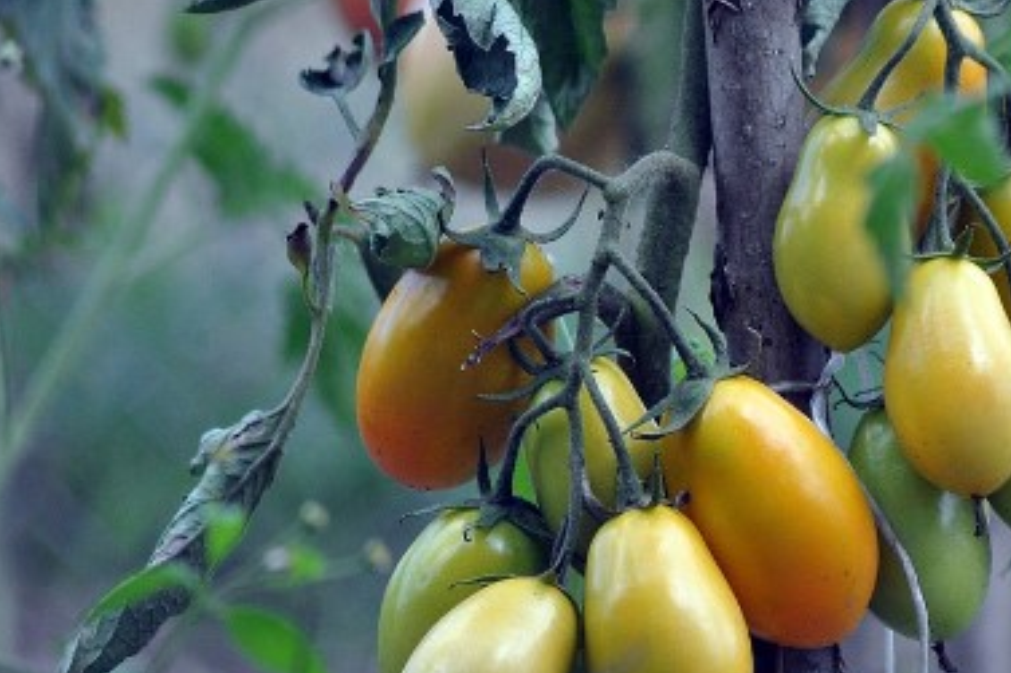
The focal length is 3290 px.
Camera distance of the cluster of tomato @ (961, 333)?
Approx. 90.6 centimeters.
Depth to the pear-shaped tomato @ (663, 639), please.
Approx. 86.5 centimeters.
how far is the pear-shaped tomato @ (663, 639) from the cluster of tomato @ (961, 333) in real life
Approx. 12.1 centimeters.
